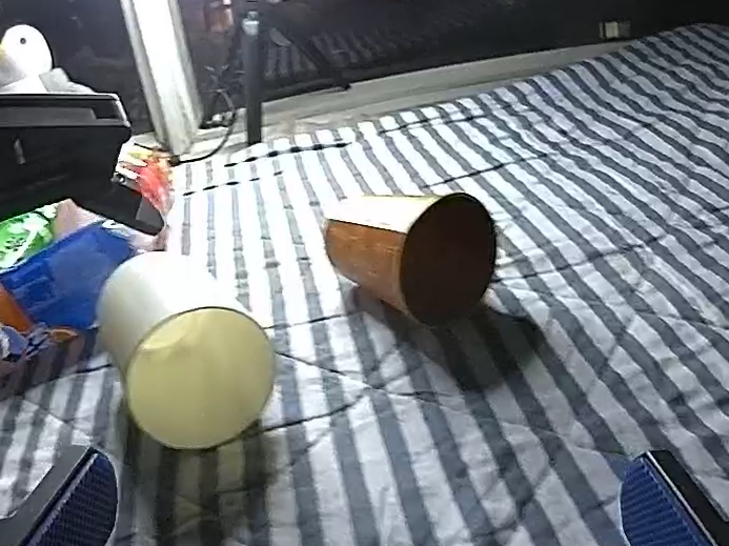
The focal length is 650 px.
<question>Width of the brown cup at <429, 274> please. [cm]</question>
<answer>9.4 cm</answer>
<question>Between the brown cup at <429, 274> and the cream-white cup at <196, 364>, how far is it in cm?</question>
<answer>14.9 cm</answer>
